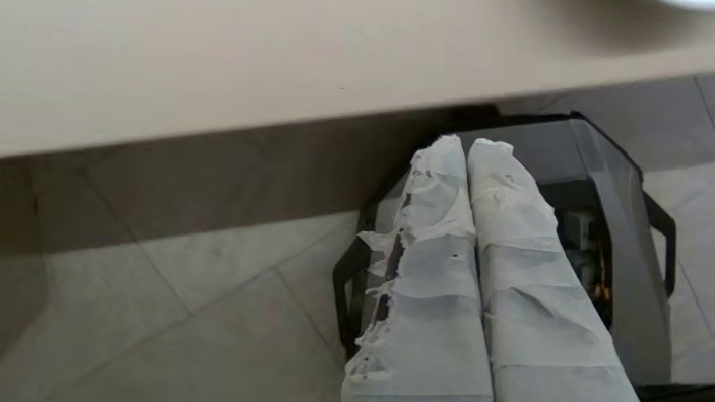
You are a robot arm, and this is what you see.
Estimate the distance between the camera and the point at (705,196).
1.30 m
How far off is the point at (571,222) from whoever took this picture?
1.06 m
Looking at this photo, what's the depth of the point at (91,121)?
0.28 m
